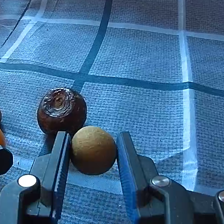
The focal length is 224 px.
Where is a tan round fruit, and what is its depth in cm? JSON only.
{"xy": [94, 149], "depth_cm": 10.9}
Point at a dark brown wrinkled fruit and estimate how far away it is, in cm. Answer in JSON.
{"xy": [62, 110], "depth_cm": 16.5}
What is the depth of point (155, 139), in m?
0.158
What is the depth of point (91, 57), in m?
0.250
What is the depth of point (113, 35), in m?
0.278
